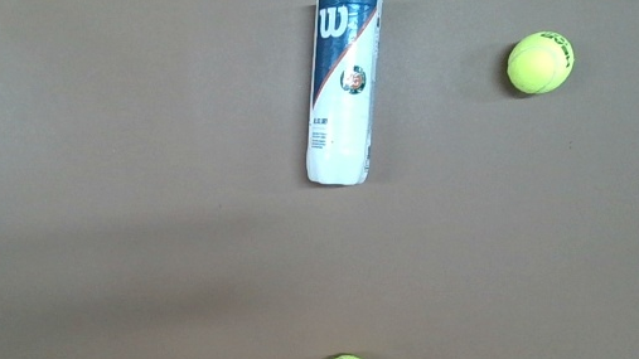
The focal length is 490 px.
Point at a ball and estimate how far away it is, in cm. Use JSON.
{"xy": [541, 61], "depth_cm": 53.7}
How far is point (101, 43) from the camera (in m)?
0.60
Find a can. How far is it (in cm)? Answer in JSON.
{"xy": [348, 10], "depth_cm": 51.6}
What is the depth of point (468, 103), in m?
0.60
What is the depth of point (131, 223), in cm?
65.0
